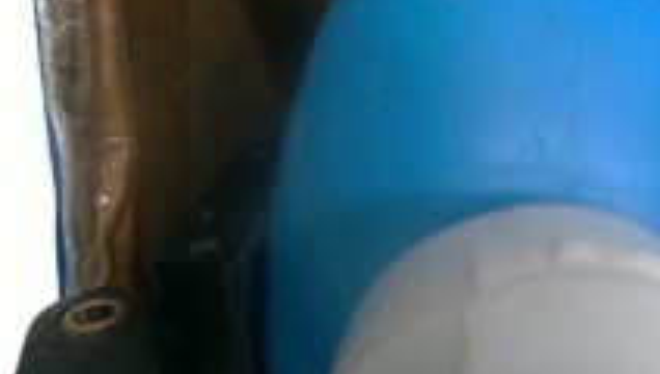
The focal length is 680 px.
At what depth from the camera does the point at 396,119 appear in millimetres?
72

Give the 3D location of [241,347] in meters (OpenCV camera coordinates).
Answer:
(-0.009, 0.017, 0.076)

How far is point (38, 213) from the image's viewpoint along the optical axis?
26.9cm

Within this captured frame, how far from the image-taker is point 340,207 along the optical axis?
0.246 feet

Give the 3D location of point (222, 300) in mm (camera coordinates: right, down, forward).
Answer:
(-11, 12, 74)

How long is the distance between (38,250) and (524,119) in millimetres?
244

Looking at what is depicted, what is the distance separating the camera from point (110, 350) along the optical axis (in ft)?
0.218

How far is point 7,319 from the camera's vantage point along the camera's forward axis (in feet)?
0.927

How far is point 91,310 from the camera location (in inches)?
2.83

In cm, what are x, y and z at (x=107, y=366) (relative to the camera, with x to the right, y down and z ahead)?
(-1.9, 1.6, 6.5)

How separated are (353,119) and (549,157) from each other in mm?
22

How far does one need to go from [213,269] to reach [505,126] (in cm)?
3.3

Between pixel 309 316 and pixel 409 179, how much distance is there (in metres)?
0.020

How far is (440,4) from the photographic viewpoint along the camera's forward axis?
0.232ft

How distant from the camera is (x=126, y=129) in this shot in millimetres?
76

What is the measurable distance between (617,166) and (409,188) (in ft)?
0.071

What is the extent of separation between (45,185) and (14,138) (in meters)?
0.020

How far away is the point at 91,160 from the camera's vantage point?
2.91 inches
